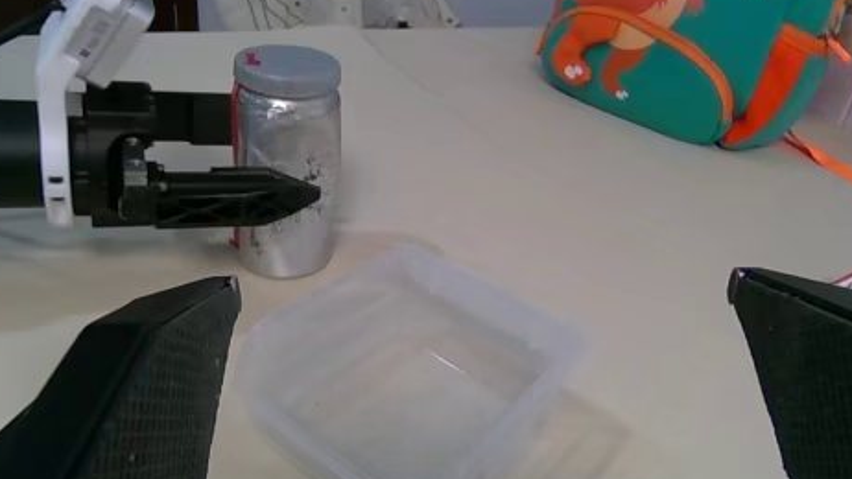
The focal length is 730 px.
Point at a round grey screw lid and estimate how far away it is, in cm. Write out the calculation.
Position in the image: (273, 70)
Edge pixels: (235, 71), (340, 71)
Apparent size = 340 - 235 = 105 px
Physical size ≈ 4.8 cm
Distance = focal length · physical size / apparent size = 730 · 4.8 / 105 = 33.4 cm
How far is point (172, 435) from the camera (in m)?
0.078
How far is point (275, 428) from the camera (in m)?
0.286
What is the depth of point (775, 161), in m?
0.616
